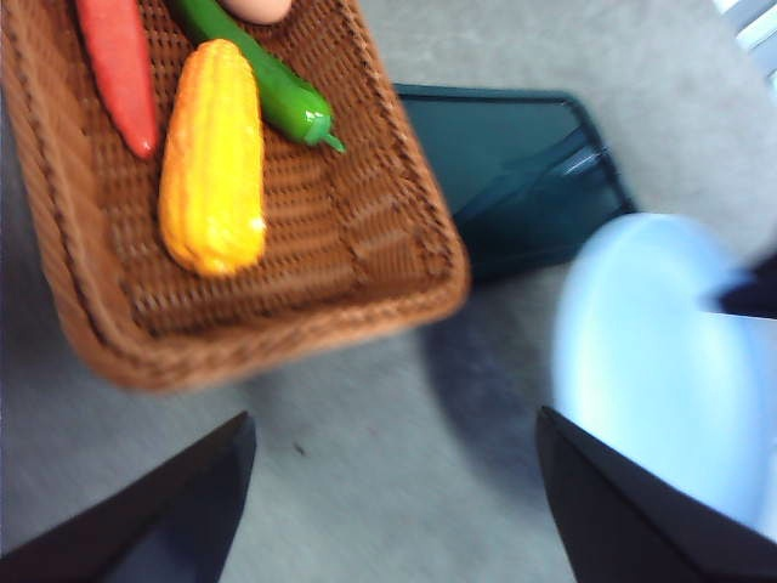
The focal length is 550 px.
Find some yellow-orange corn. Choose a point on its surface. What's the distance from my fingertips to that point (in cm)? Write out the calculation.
Where the fingertips would meet: pixel (402, 424), depth ≈ 12.3 cm
Yellow-orange corn: pixel (211, 221), depth ≈ 25.5 cm
Ahead = object depth - fingertip depth = 25.5 - 12.3 = 13.2 cm
Right of the fingertips ≈ -8.7 cm
Down from the fingertips ≈ -6.2 cm
Distance = √(ahead² + right² + down²) = √(13.2² + (-8.7)² + (-6.2)²) = 17.0 cm
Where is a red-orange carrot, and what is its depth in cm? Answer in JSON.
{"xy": [112, 23], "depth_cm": 28.2}
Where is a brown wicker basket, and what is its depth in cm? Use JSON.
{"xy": [366, 261], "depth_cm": 33.6}
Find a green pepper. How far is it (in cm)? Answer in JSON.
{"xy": [295, 108], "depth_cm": 32.4}
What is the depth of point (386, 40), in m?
0.456
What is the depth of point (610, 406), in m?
0.303
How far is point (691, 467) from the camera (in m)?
0.320
